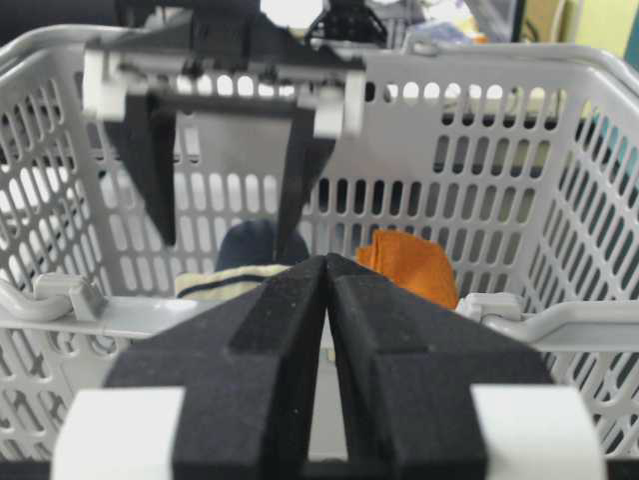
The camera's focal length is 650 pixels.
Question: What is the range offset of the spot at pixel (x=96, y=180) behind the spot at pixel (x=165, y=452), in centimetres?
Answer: 44.0 centimeters

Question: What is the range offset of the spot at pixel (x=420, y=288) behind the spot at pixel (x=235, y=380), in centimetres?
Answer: 37.8 centimeters

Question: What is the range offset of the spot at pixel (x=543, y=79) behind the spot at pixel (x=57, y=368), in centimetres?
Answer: 19.0 centimeters

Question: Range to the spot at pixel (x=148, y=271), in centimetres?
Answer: 55.0 centimeters

